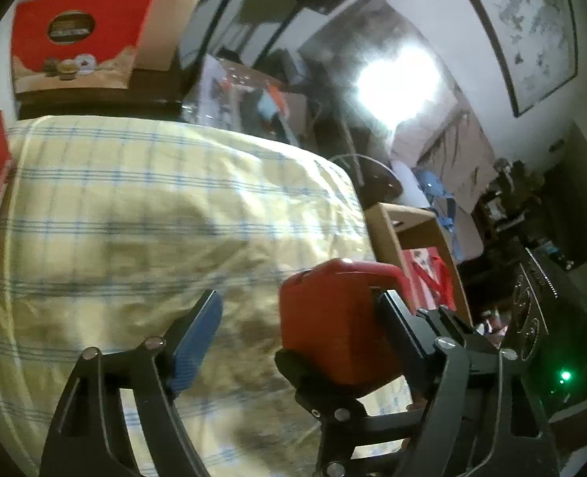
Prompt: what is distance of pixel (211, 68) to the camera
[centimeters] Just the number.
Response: 44.5

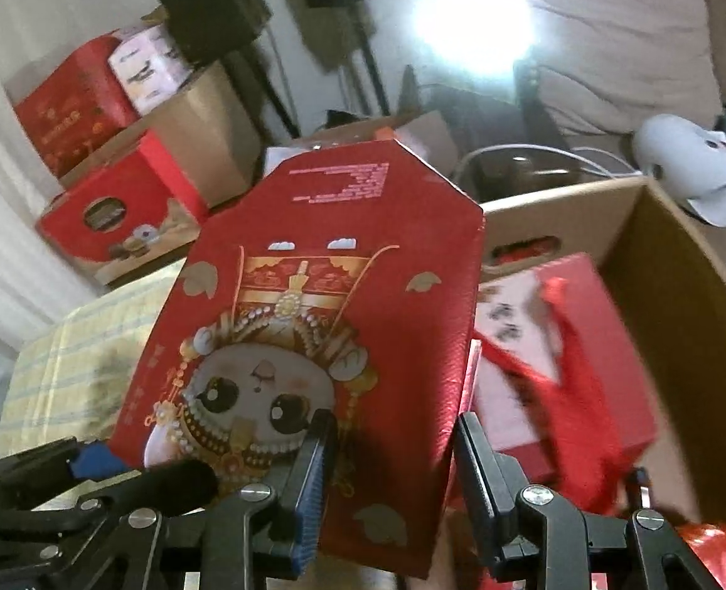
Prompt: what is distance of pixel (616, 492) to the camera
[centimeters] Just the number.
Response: 13.4

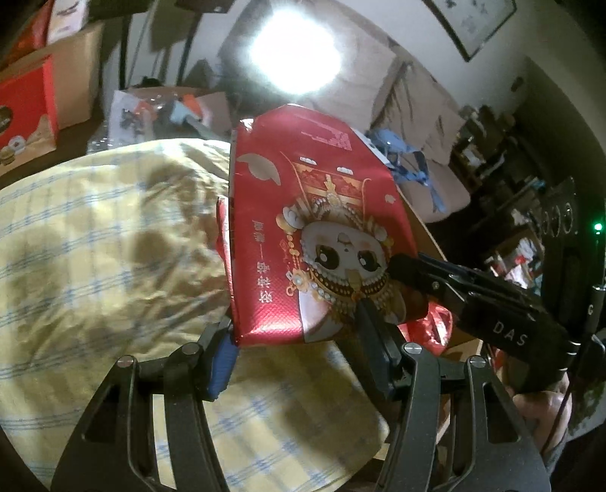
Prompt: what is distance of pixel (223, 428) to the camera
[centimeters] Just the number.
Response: 12.9

